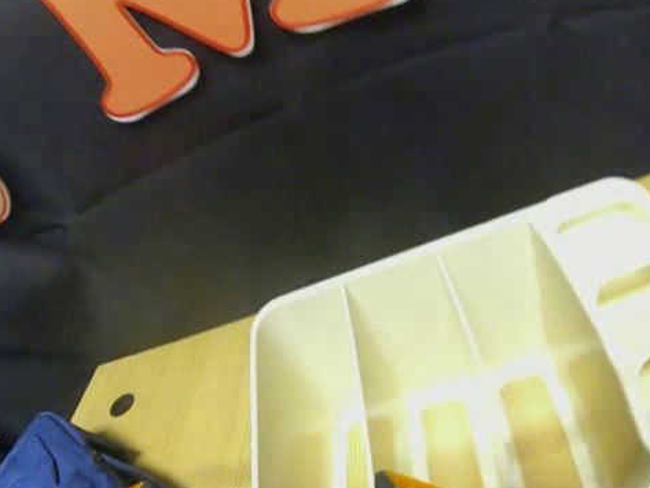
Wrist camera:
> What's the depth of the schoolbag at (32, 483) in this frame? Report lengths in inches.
approx. 15.0in
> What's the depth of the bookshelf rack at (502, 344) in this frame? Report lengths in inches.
approx. 16.5in
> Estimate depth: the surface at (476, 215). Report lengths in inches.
approx. 24.8in
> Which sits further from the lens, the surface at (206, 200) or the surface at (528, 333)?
the surface at (206, 200)
